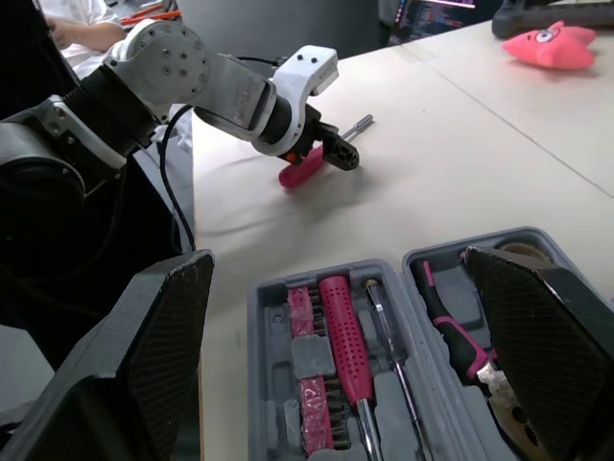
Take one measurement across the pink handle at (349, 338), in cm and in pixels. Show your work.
Physical size ≈ 2.1 cm
Edges: (332, 343), (361, 336)
Size in the image = √((361 - 332)² + (343 - 336)²) = 30 px
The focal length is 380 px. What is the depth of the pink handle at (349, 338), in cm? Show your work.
Depth = focal length · physical size / size in the image = 380 · 2.1 / 30 = 26.6 cm
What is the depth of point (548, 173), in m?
0.386
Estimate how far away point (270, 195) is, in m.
0.425
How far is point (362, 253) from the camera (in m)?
0.341
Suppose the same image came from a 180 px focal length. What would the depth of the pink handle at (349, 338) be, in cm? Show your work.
Depth = focal length · physical size / size in the image = 180 · 2.1 / 30 = 12.6 cm
